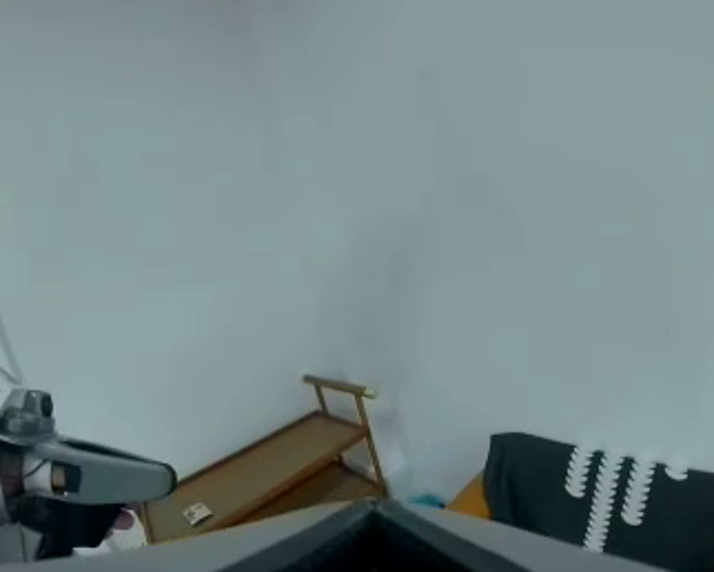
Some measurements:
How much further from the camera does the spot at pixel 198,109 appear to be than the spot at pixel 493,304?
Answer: Approx. 368mm.
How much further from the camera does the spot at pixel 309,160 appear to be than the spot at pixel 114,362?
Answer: Approx. 245mm.
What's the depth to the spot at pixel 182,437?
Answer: Approx. 937mm.
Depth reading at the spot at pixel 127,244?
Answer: Approx. 930mm.
